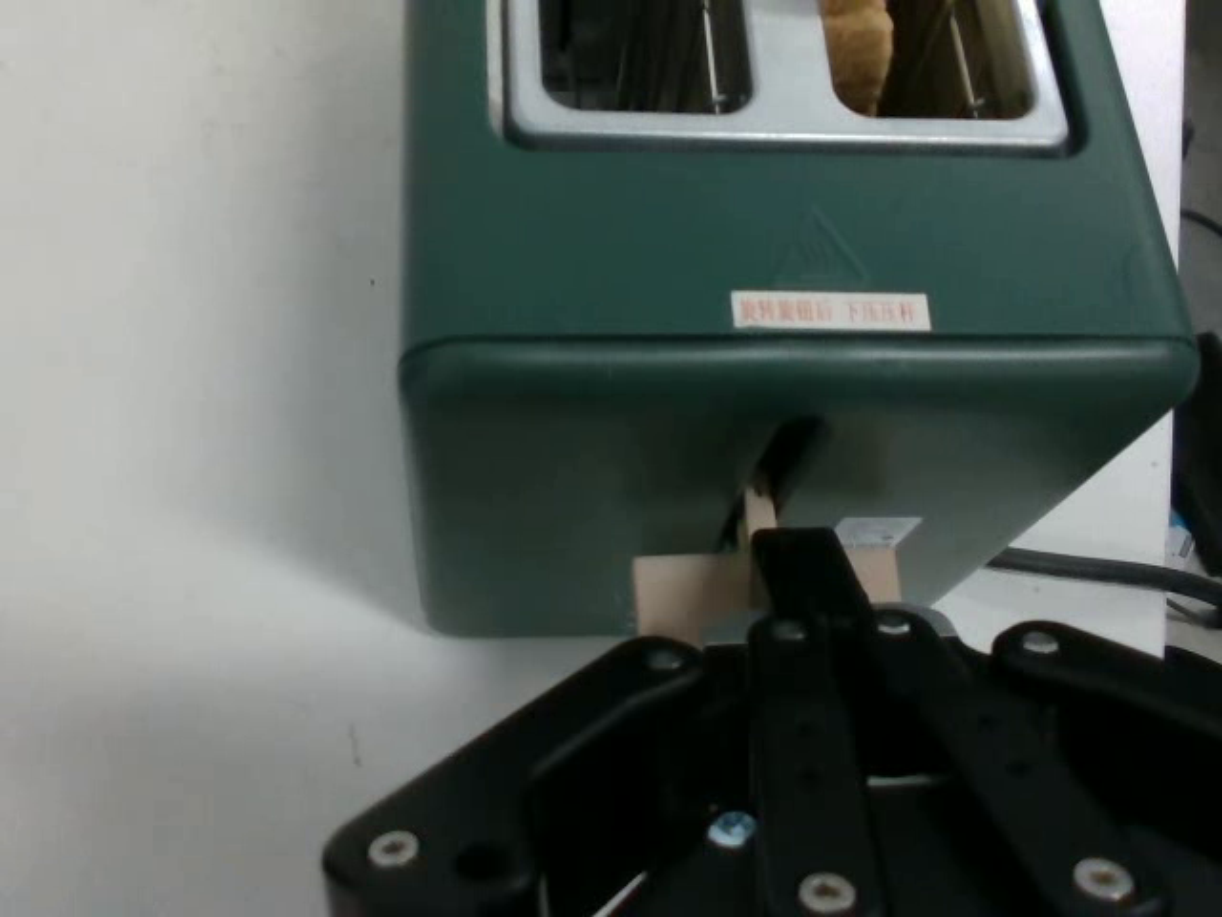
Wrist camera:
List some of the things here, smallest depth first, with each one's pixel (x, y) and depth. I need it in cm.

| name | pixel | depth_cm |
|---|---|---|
| green toaster | [661, 268] | 17.2 |
| bread slice | [858, 33] | 20.2 |

